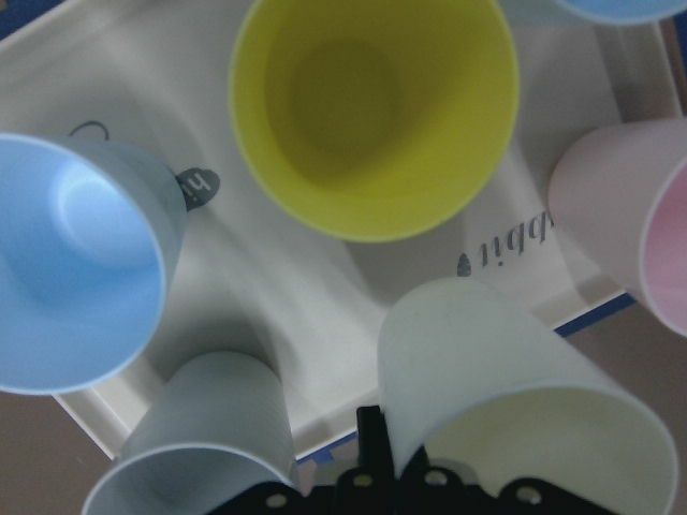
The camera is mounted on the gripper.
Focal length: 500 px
The depth of point x=666, y=387 is 27.9cm.
Point x=639, y=350 lies at roughly 26.7cm from the camera.
In camera coordinates, point x=443, y=191 has a depth of 14.8cm.
The Euclidean distance from point x=443, y=191 to point x=491, y=498 measures 8.3cm.
distance from point x=639, y=350 to point x=552, y=217 is roughly 10.3cm
